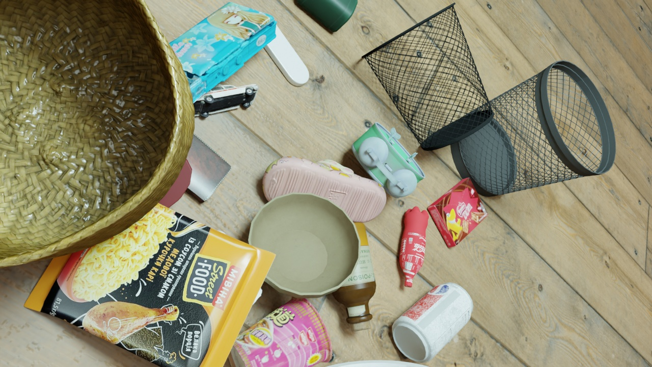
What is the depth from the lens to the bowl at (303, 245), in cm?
64.1
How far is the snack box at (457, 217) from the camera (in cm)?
91.6
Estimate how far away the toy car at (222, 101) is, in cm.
67.9
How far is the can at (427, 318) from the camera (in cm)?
76.6
